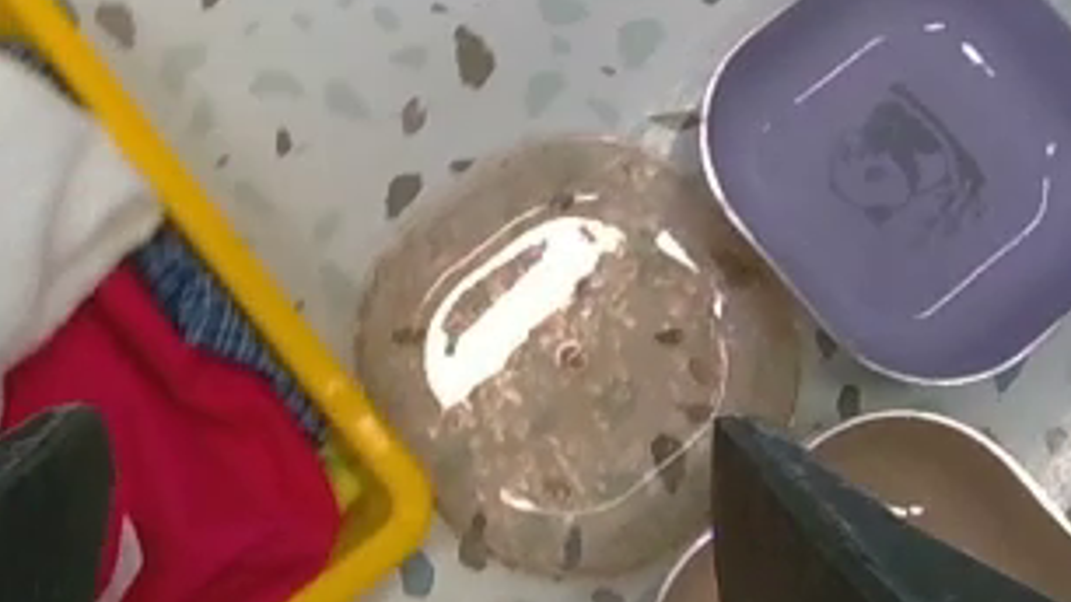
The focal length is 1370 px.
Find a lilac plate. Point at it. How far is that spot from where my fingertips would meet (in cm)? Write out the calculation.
Where the fingertips would meet: at (405, 440), depth ~ 14.8 cm
Lilac plate: at (929, 152), depth ~ 50.9 cm
Ahead = object depth - fingertip depth = 50.9 - 14.8 = 36.1 cm
Right of the fingertips ~ 17.5 cm
Down from the fingertips ~ -4.7 cm
Straight-line distance = sqrt(ahead**2 + right**2 + down**2) = sqrt(36.1**2 + 17.5**2 + (-4.7)**2) = 40.4 cm
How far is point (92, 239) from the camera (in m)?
0.418
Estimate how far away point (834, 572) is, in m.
0.101
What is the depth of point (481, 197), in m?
0.497
